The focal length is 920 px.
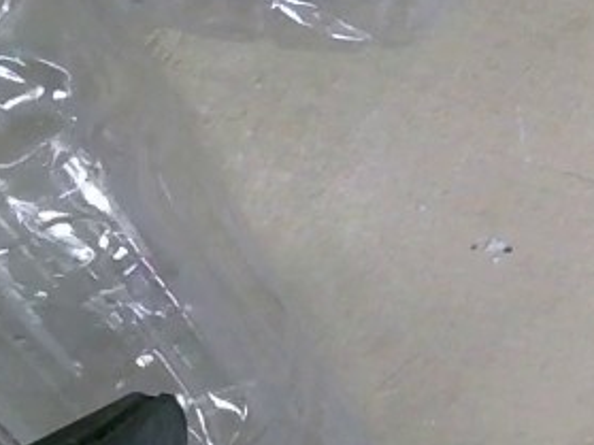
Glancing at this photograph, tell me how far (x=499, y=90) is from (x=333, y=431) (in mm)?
102

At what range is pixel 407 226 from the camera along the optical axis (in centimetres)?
22.8

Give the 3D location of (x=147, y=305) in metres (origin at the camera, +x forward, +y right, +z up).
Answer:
(0.209, -0.031, -0.018)

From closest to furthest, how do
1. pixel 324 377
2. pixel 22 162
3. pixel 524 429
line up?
pixel 22 162, pixel 324 377, pixel 524 429

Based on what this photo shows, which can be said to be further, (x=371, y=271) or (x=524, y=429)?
(x=524, y=429)

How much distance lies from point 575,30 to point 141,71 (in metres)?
0.101

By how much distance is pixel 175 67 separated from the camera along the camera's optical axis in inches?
7.61

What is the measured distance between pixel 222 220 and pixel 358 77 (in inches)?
1.73

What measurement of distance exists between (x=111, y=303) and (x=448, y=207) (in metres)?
0.083

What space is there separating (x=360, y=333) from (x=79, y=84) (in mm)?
97

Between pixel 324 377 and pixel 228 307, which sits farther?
pixel 324 377

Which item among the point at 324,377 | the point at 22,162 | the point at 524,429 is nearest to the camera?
the point at 22,162

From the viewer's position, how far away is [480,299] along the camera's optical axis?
24.7 cm

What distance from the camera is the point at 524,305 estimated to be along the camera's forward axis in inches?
9.99

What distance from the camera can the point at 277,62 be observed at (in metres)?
0.199

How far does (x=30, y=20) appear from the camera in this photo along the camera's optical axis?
0.178 metres

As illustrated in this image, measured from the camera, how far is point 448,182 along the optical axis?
22.6cm

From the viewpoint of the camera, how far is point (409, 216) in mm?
227

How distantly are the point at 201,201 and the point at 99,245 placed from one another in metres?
0.023

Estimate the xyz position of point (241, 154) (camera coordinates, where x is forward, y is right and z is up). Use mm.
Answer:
(207, -11, 15)

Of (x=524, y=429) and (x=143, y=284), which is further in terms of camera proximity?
(x=524, y=429)

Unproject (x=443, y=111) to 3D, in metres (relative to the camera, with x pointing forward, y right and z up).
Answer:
(0.216, 0.035, 0.026)

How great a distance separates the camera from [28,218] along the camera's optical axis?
0.632 feet
